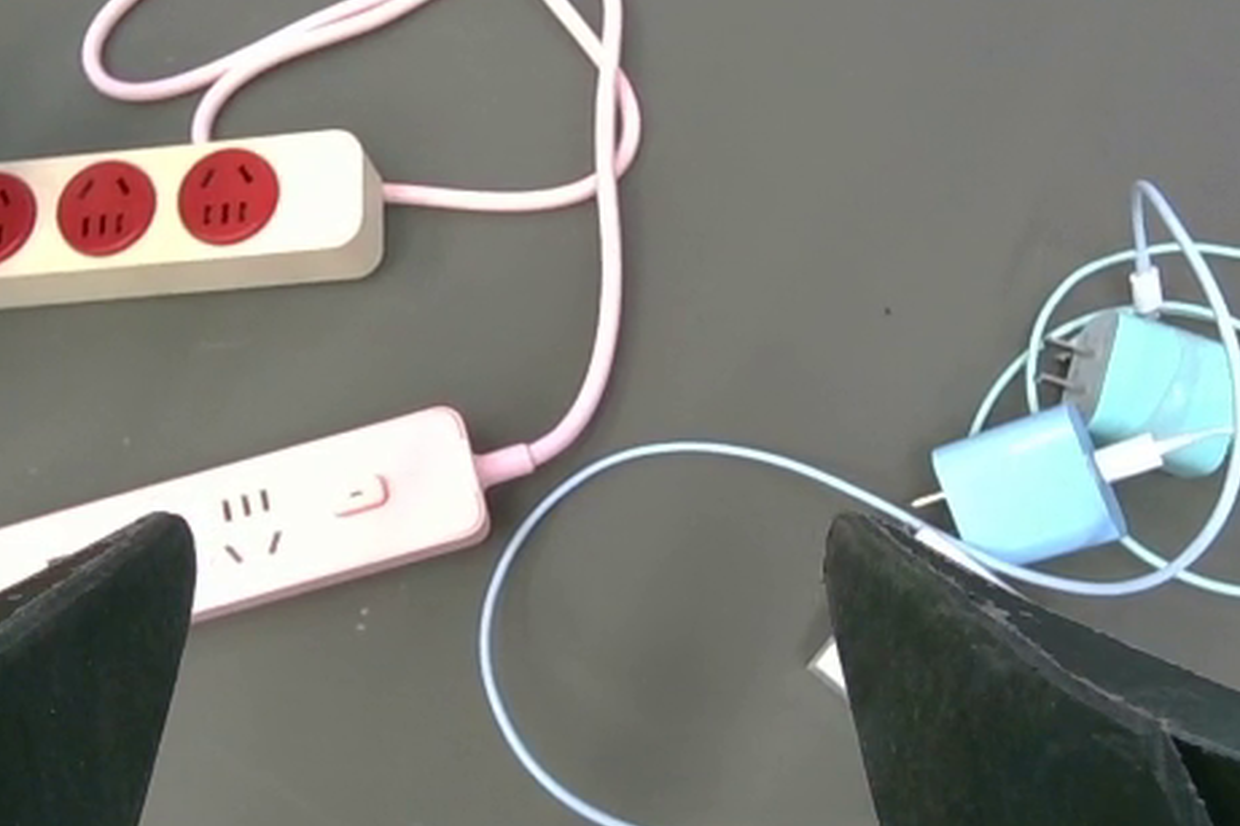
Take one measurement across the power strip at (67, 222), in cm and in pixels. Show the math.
Real span ≈ 5.2 cm
Edges: (61, 156), (75, 300)
Span in the image = √((75 - 61)² + (300 - 156)²) = 145 px
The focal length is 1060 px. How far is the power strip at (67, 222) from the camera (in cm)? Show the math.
Distance = focal length × real span / span in the image = 1060 × 5.2 / 145 = 38.0 cm
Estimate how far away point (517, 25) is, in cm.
42.3
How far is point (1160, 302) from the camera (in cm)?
35.7
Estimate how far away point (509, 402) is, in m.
0.372
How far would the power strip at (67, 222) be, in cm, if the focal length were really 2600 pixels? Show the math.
Distance = focal length × real span / span in the image = 2600 × 5.2 / 145 = 93.2 cm
